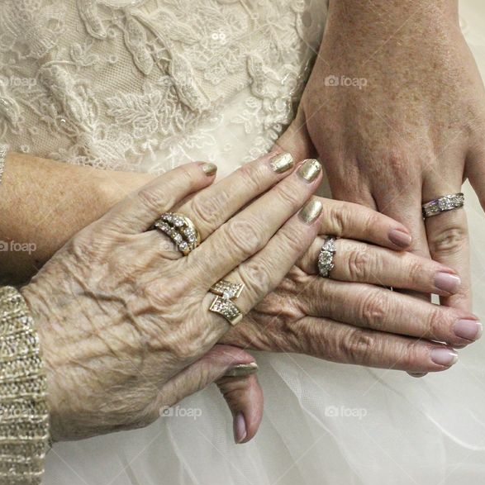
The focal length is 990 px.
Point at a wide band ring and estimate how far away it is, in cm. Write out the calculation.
Location: (178, 231)
Endpoints: (161, 216), (197, 246)
Size in the image = √((197 − 161)² + (246 − 216)²) = 47 px
Real size ≈ 2.1 cm
Distance from the camera = focal length × real size ÷ size in the image = 990 × 2.1 ÷ 47 = 44.2 cm
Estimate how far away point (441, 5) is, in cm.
50.1
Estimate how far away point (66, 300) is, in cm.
43.0
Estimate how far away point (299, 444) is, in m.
0.475
